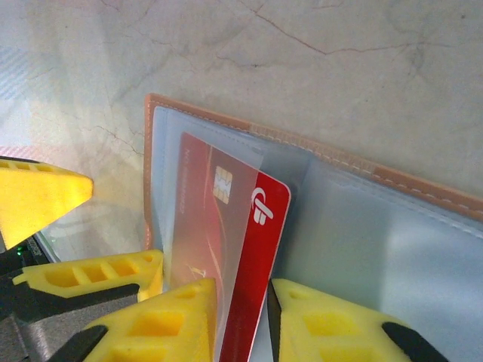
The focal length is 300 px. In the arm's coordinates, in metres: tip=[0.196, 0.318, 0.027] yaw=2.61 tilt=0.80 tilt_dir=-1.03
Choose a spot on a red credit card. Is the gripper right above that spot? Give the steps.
Red credit card: pixel (256, 250)
Going straight down, the gripper lands at: (242, 293)
Gap right in the picture: about 0.006 m
Gap up in the picture: about 0.017 m
Picture right, in the arm's axes = (cos(yaw), sin(yaw)) = (cos(2.61), sin(2.61)) = (-0.862, 0.507)
Picture up, in the arm's axes = (-sin(yaw), cos(yaw)) = (-0.507, -0.862)
Move = gap right * picture right + gap up * picture up = 0.006 * (-0.862, 0.507) + 0.017 * (-0.507, -0.862) = (-0.014, -0.012) m
Target = tip + move = (0.196, 0.318) + (-0.014, -0.012) = (0.182, 0.306) m
Length of the move = sqrt((-0.014)^2 + (-0.012)^2) = 0.018 m
Lined up (within 0.02 m)? 0.018 < 0.02, so yes
